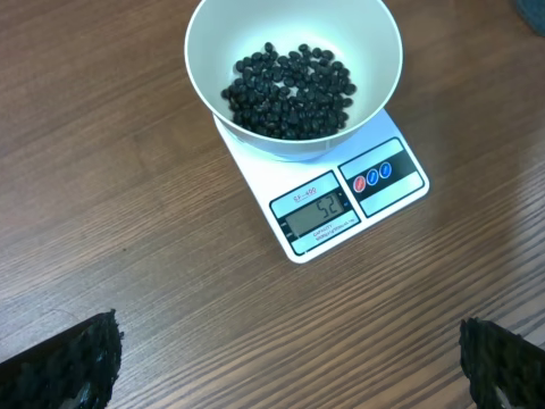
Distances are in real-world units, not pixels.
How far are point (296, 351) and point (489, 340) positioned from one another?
25.1 centimetres

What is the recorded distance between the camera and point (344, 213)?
1.085 feet

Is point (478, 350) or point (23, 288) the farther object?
point (23, 288)

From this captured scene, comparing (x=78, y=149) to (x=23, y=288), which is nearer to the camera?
(x=23, y=288)

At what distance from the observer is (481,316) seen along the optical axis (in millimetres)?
318

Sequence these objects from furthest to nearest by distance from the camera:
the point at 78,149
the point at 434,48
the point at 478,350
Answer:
the point at 434,48, the point at 78,149, the point at 478,350

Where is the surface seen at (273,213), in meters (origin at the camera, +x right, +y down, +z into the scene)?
(0.001, 0.008, 0.329)

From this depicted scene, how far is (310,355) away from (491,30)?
1.332ft

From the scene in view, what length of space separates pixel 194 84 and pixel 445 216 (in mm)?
255

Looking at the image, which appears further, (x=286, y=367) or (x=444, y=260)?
(x=444, y=260)

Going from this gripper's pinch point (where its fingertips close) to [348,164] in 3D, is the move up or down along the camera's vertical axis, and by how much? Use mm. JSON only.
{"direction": "up", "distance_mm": 71}

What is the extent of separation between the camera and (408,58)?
0.395 metres

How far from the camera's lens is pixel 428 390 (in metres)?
0.303

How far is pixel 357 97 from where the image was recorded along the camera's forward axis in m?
0.337

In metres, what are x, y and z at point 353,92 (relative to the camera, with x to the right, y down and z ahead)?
(0.076, -0.105, 0.341)

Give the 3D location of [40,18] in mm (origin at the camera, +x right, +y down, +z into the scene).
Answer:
(-251, -202, 417)

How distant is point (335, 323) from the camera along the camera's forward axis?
0.321 m

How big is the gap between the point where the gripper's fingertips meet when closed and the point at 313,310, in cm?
23.9

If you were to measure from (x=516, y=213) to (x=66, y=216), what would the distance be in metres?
0.429

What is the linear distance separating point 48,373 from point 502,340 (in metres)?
0.095

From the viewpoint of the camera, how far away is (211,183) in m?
0.359

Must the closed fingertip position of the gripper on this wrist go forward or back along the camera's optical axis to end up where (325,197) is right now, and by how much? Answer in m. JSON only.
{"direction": "forward", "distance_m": 0.237}

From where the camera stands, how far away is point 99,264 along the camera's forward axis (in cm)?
34.1

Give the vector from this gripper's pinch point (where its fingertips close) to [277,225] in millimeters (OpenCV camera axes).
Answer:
(-1, -15, 232)

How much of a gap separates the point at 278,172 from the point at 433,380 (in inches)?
8.89

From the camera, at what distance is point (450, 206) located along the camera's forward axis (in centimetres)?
34.7

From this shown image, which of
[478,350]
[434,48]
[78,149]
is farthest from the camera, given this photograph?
[434,48]
